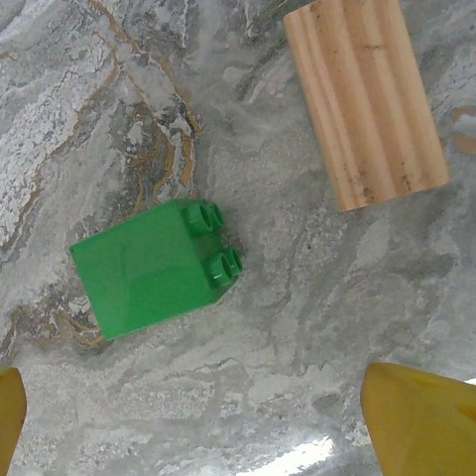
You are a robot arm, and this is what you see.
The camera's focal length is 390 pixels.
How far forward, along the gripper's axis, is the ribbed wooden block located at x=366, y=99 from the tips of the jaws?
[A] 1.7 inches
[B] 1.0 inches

A

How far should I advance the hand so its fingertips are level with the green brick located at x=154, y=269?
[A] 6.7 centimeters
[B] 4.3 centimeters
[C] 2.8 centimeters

C

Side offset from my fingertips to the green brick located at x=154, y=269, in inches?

Left 0.4 inches.

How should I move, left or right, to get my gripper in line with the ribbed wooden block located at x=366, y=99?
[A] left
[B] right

B

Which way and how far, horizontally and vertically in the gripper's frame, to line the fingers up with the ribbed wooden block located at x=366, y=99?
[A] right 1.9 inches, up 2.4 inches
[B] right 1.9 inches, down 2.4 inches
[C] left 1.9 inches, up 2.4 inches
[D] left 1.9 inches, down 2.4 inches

A

